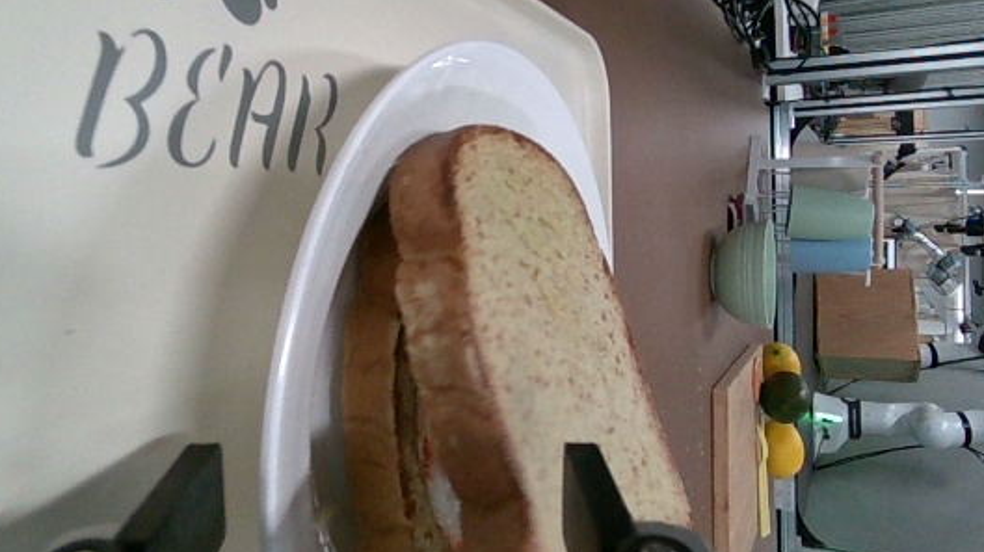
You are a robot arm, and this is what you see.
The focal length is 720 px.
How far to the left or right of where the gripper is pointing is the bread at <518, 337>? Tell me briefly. Roughly 1.2 inches to the right for the bread at <518, 337>.
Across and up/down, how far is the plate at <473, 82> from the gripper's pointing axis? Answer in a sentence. The gripper should go 0.8 inches to the right and 3.6 inches up.
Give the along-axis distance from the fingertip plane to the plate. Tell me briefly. About 2.8 inches along the axis.
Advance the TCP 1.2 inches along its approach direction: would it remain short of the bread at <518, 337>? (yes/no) no
